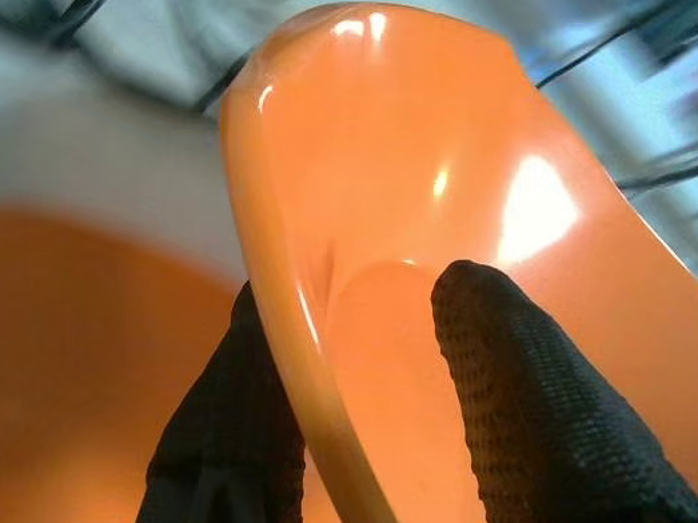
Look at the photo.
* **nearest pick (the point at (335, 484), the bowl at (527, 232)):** the point at (335, 484)
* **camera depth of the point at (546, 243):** 19.7 cm
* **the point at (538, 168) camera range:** 19.4 cm
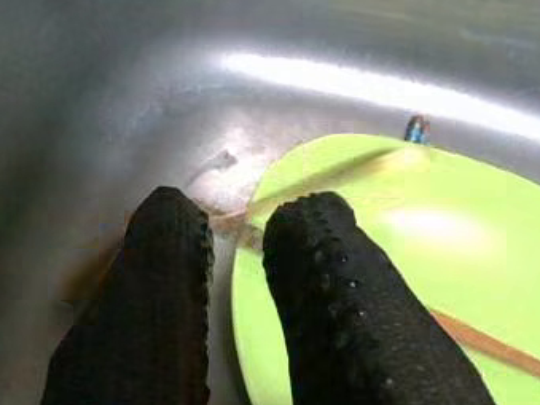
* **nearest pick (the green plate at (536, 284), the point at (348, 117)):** the green plate at (536, 284)
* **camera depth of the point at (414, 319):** 7.3 cm
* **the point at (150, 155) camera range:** 34.8 cm
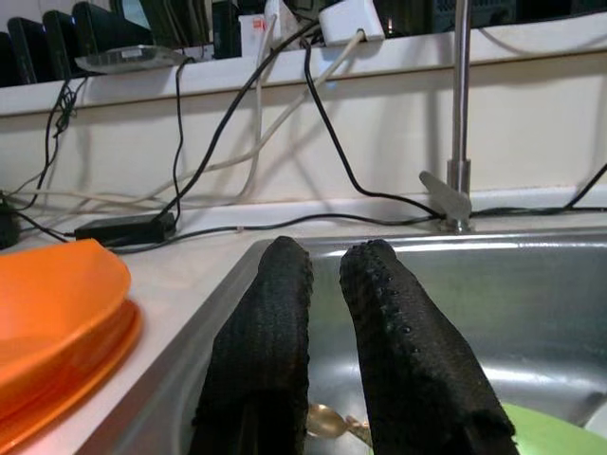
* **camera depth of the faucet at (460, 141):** 45.4 cm
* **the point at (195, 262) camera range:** 47.1 cm
